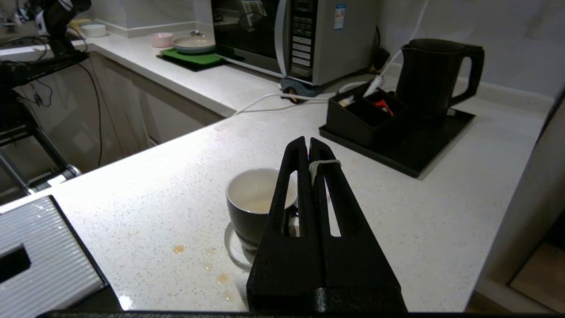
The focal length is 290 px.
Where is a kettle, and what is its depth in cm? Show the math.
Pixel: (434, 56)
Edges: (400, 73), (478, 85)
Size in pixels = √((478 - 400)² + (85 - 73)²) = 79 px
True size ≈ 17.8 cm
Depth = focal length × true size / size in pixels = 290 × 17.8 / 79 = 65.3 cm
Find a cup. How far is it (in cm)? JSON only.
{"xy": [250, 189], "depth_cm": 38.9}
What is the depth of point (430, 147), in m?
0.618
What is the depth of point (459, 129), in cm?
68.1
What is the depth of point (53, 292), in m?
0.187
